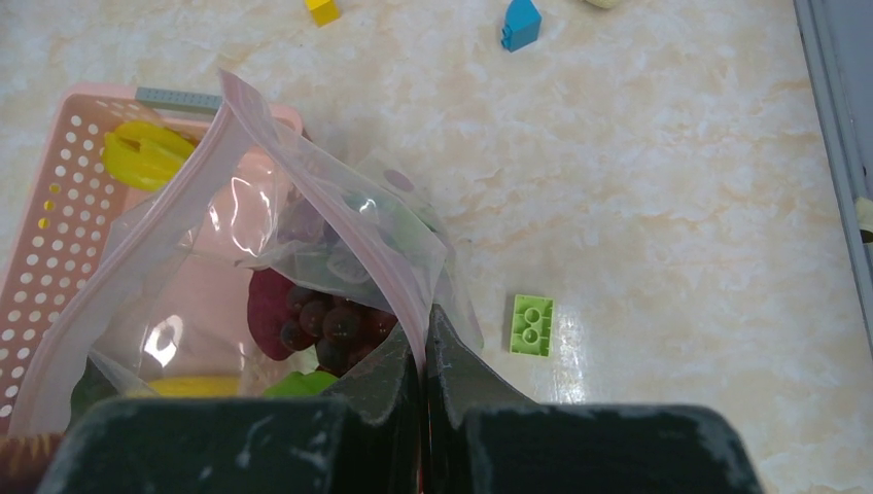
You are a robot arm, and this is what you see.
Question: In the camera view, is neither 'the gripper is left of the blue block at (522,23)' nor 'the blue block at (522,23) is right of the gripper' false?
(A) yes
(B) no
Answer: (A)

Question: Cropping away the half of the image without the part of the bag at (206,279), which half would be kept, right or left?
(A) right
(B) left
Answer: (B)

